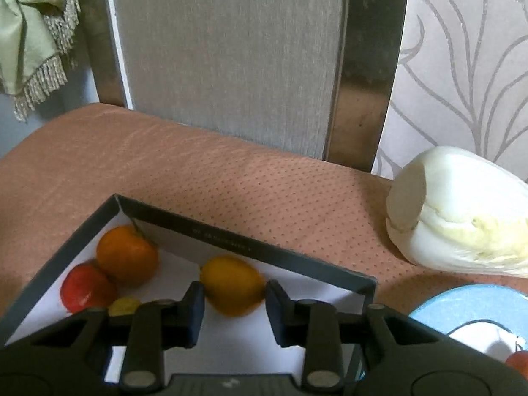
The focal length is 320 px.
Operator: Tell me the width of the yellow fruit in the real world. Report lengths in cm.
Robot: Around 4 cm
Operator: Find the real distance, not the image one, between the plate @ (439, 312) and the yellow fruit @ (232, 286). Report lengths in cm.
Robot: Around 12 cm
Operator: Distance of the cabbage from the lens? Report lengths in cm.
Robot: Around 14 cm
Operator: What's the camera depth reading for the box? Report lengths in cm.
Robot: Around 18 cm
